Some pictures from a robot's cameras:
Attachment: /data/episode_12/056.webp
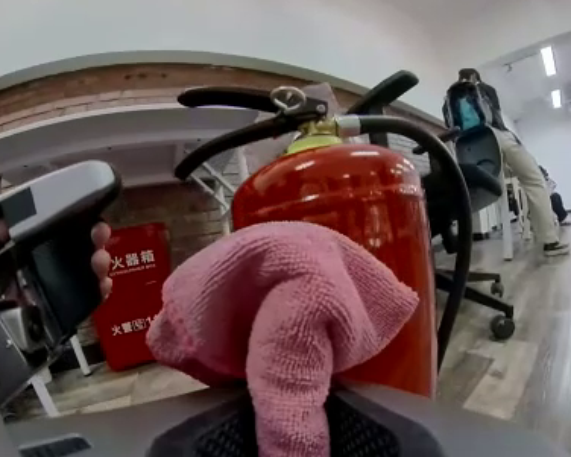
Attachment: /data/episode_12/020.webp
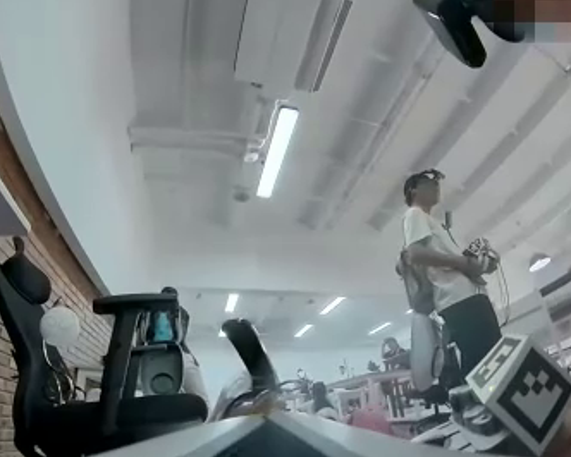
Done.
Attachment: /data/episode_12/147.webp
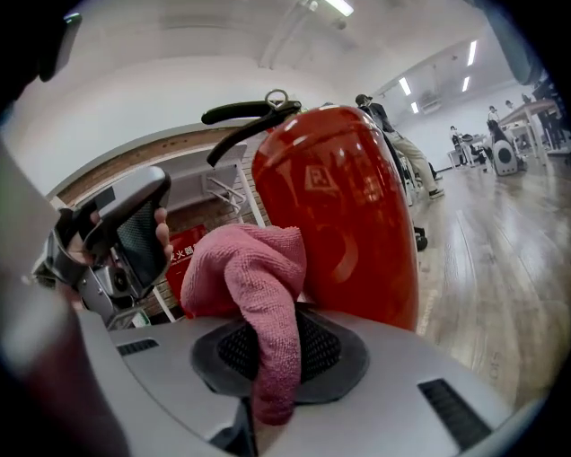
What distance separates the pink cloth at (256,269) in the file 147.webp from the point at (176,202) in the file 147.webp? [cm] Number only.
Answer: 92.5
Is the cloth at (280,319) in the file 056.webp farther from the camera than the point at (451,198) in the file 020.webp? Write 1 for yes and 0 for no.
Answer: 0
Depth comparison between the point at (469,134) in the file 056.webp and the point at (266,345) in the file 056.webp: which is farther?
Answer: point at (469,134) in the file 056.webp
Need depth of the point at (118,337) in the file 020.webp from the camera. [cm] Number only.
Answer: 53.1
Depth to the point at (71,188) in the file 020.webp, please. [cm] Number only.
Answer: 123.9
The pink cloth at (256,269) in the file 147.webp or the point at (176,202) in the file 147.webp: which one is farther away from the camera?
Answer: point at (176,202) in the file 147.webp
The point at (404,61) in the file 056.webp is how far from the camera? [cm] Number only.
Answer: 185.0
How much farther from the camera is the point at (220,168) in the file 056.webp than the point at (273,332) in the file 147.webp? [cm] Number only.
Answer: 89.6
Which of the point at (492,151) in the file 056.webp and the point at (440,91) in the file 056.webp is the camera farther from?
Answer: point at (440,91) in the file 056.webp
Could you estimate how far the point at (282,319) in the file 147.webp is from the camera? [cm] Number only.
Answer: 6.7
